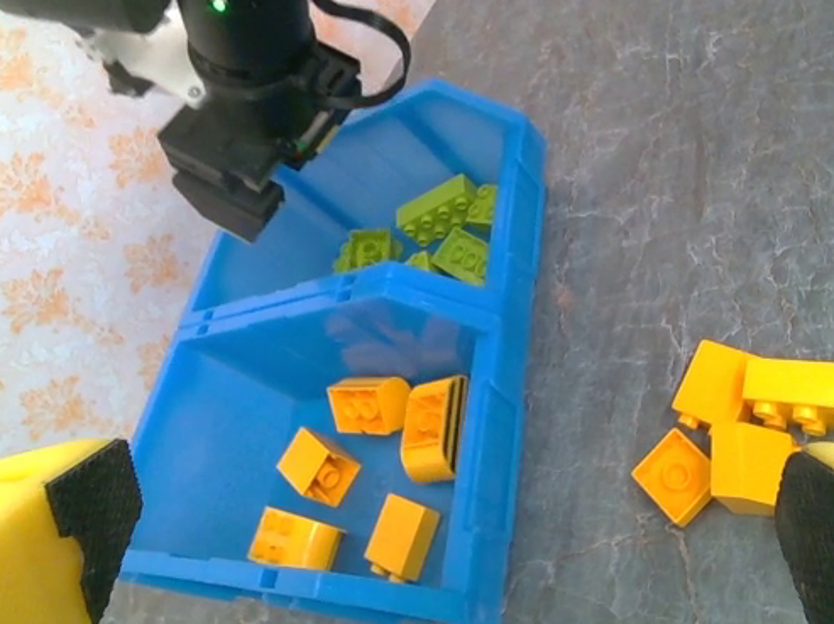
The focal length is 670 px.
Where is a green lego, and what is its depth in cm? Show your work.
Location: (427, 217)
Edges: (403, 232), (475, 192)
Span in pixels = sqrt((475 - 403)**2 + (232 - 192)**2) = 82 px
Actual span ~ 6.4 cm
Distance from the camera = focal length * actual span / span in pixels = 670 * 6.4 / 82 = 52.3 cm
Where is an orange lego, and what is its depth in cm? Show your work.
Location: (674, 470)
Edges: (652, 451), (704, 504)
Span in pixels = sqrt((704 - 652)**2 + (504 - 451)**2) = 74 px
Actual span ~ 3.2 cm
Distance from the camera = focal length * actual span / span in pixels = 670 * 3.2 / 74 = 29.0 cm
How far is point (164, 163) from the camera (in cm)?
59.7
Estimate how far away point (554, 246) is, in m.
0.449
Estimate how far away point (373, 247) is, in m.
0.524
